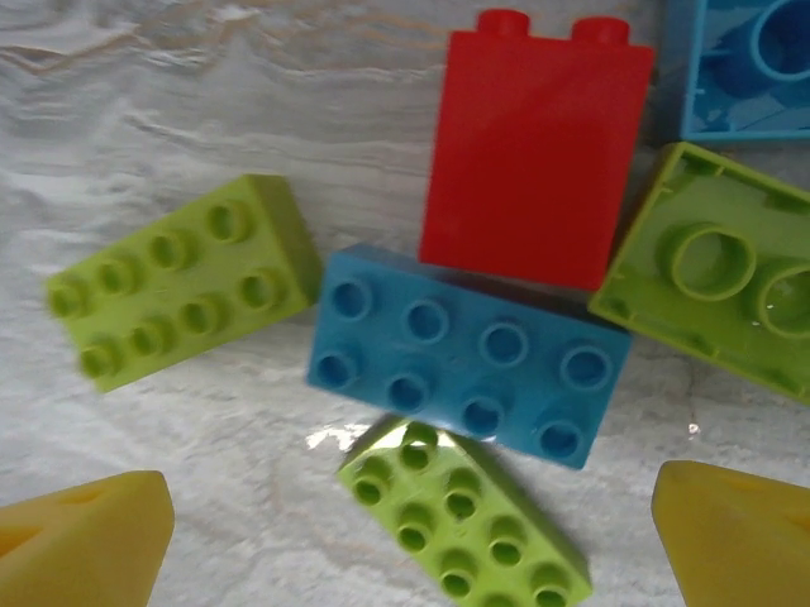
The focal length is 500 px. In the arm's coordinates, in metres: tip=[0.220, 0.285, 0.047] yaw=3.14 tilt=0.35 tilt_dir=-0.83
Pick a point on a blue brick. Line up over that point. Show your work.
Blue brick: pixel (468, 354)
Spot straight below the gripper: (436, 433)
Error right in the picture ≈ 0.008 m
Error up in the picture ≈ 0.023 m
Picture right, in the arm's axes = (cos(yaw), sin(yaw)) = (cos(3.14), sin(3.14)) = (-1.000, 0.002)
Picture up, in the arm's axes = (-sin(yaw), cos(yaw)) = (-0.002, -1.000)
Move = error right * picture right + error up * picture up = 0.008 * (-1.000, 0.002) + 0.023 * (-0.002, -1.000) = (-0.008, -0.023) m
Goal = tip + move = (0.220, 0.285) + (-0.008, -0.023) = (0.212, 0.262) m
Distance to move = sqrt((-0.008)^2 + (-0.023)^2) = 0.024 m
Lined up to begin with (within 0.02 m)? 0.024 >= 0.02, so no
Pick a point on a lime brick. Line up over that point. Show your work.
Lime brick: pixel (462, 519)
Spot straight below the gripper: (436, 433)
Error right in the picture ≈ 0.006 m
Error up in the picture ≈ -0.020 m
Picture right, in the arm's axes = (cos(yaw), sin(yaw)) = (cos(3.14), sin(3.14)) = (-1.000, 0.002)
Picture up, in the arm's axes = (-sin(yaw), cos(yaw)) = (-0.002, -1.000)
Move = error right * picture right + error up * picture up = 0.006 * (-1.000, 0.002) + (-0.020) * (-0.002, -1.000) = (-0.006, 0.020) m
Goal = tip + move = (0.220, 0.285) + (-0.006, 0.020) = (0.214, 0.305) m
Distance to move = sqrt((-0.006)^2 + 0.020^2) = 0.021 m
Lined up to begin with (within 0.02 m)? 0.021 >= 0.02, so no
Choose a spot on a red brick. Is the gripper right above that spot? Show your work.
Red brick: pixel (532, 152)
Spot straight below the gripper: (436, 433)
Error right in the picture ≈ 0.020 m
Error up in the picture ≈ 0.061 m
Picture right, in the arm's axes = (cos(yaw), sin(yaw)) = (cos(3.14), sin(3.14)) = (-1.000, 0.002)
Picture up, in the arm's axes = (-sin(yaw), cos(yaw)) = (-0.002, -1.000)
Move = error right * picture right + error up * picture up = 0.020 * (-1.000, 0.002) + 0.061 * (-0.002, -1.000) = (-0.020, -0.061) m
Goal = tip + move = (0.220, 0.285) + (-0.020, -0.061) = (0.200, 0.224) m
Distance to move = sqrt((-0.020)^2 + (-0.061)^2) = 0.064 m
Lined up (within 0.02 m)? 0.064 >= 0.02, so no
